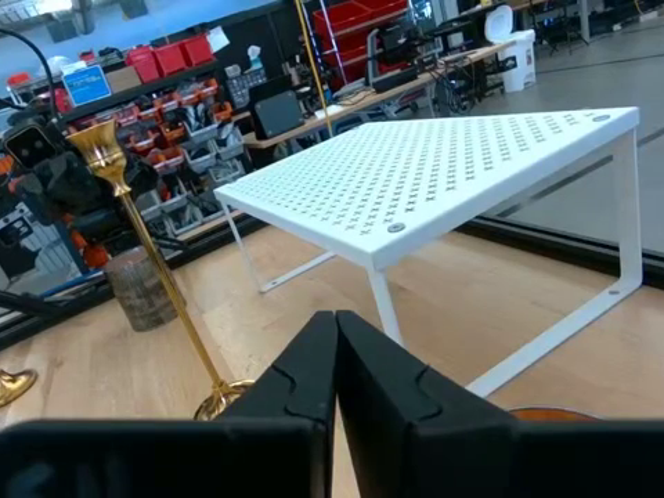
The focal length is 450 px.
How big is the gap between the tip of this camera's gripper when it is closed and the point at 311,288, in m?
0.409

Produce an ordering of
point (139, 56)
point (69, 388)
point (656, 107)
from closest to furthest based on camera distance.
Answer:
point (69, 388)
point (139, 56)
point (656, 107)

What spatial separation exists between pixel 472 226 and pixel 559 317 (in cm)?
18.2

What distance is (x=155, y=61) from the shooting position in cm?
205.2

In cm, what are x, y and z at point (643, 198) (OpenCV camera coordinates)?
(142.4, -23.2, 219.7)

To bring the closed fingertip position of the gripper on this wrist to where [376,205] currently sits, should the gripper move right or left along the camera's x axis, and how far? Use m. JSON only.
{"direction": "right", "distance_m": 0.028}

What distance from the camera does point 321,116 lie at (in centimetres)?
232.7

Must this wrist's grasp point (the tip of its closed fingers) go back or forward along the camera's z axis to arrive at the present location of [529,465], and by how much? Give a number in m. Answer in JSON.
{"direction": "back", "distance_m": 0.073}

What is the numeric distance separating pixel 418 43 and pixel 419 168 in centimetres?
339.8

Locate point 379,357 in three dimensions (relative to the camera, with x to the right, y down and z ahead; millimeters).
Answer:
(8, 19, 79)

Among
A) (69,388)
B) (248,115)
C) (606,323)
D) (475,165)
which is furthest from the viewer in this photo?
(248,115)

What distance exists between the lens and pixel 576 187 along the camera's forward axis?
2504 millimetres

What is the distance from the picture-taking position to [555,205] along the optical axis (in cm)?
239.8

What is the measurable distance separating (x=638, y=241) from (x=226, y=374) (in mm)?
352

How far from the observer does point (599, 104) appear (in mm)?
3633

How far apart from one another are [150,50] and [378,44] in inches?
76.68

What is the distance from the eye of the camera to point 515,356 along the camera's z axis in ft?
1.094

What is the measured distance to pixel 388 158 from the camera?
0.390 meters

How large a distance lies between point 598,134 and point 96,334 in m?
0.596

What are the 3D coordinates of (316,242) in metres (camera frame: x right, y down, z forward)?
(-0.011, -0.004, 0.295)

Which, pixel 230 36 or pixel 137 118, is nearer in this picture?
pixel 137 118

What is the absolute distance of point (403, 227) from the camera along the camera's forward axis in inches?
9.76

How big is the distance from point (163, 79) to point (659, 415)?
7.336 feet

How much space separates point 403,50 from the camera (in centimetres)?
335.3

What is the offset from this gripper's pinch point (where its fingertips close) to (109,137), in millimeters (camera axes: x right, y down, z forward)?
(-142, -91, 166)

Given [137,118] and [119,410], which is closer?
[119,410]

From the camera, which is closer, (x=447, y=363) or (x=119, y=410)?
(x=447, y=363)
